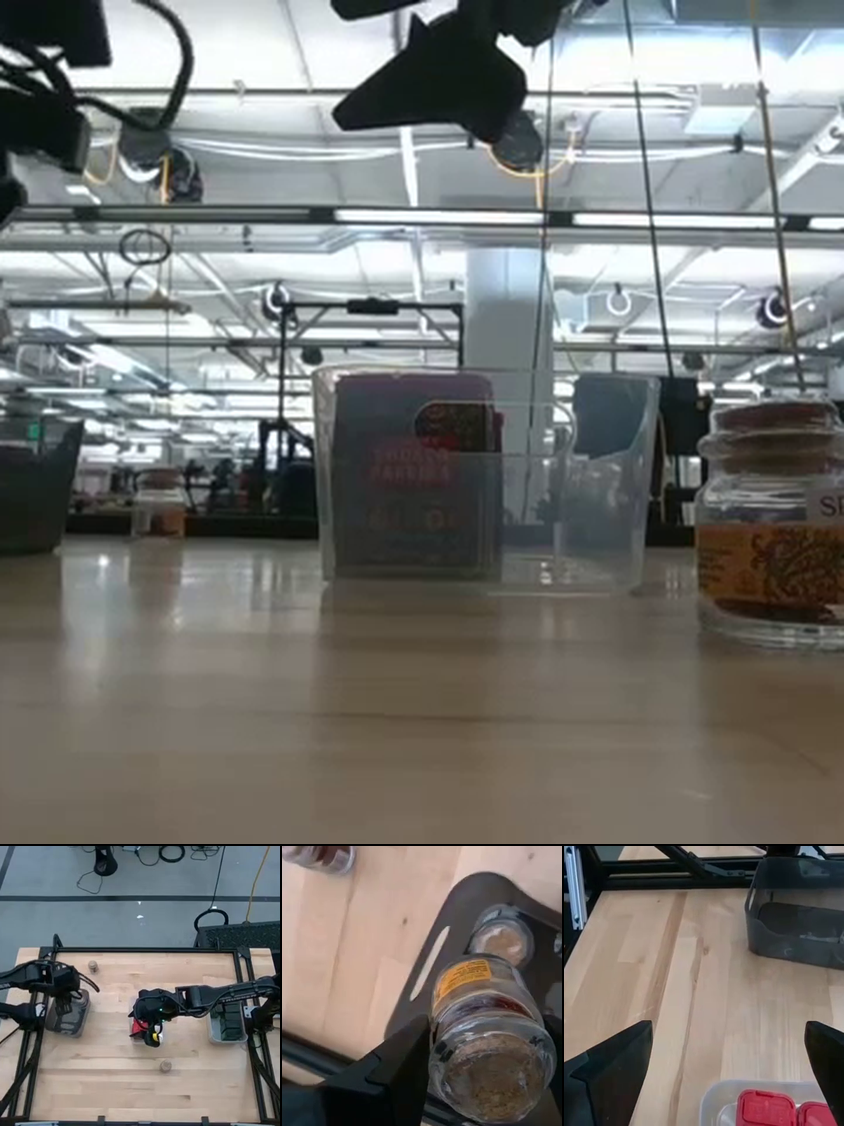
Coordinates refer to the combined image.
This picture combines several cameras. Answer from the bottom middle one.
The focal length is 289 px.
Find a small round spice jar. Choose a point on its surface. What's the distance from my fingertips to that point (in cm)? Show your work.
Where the fingertips would meet: pixel (484, 1032), depth ~ 11.0 cm
Small round spice jar: pixel (482, 1010), depth ~ 8.4 cm
Ahead = object depth - fingertip depth = 8.4 - 11.0 = -2.6 cm
Right of the fingertips ~ -0.3 cm
Down from the fingertips ~ -1.1 cm
Distance = sqrt(ahead**2 + right**2 + down**2) = sqrt((-2.6)**2 + (-0.3)**2 + (-1.1)**2) = 2.8 cm
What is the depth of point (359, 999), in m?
0.28
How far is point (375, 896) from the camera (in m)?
0.26
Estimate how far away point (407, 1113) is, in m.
0.07
